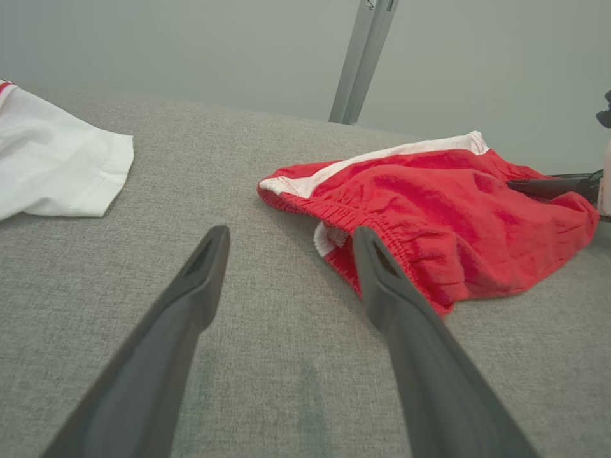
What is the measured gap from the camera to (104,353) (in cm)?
12.5

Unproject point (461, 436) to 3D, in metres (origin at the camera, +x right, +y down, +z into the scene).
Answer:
(0.028, 0.037, 0.057)

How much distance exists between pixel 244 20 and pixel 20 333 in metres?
0.55

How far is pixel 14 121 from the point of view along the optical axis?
0.605 feet

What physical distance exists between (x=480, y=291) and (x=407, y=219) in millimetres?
72

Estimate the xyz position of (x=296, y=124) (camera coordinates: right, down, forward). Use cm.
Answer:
(-0.9, -10.9, 32.1)

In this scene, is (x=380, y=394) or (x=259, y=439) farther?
(x=380, y=394)

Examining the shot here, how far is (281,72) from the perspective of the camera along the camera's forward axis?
0.56 meters

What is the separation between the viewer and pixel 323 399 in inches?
5.35

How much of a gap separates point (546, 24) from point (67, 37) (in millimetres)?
859

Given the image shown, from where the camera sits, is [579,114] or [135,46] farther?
[579,114]

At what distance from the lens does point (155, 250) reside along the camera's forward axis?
165 mm

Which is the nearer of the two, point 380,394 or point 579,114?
point 380,394

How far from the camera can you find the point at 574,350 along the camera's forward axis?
0.18 metres

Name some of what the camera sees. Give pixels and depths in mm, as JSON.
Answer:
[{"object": "metal pole", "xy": [361, 58], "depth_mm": 569}]

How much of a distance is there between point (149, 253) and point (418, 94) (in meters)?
0.64

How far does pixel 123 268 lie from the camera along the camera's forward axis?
0.15 meters

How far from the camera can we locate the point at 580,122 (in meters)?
0.73
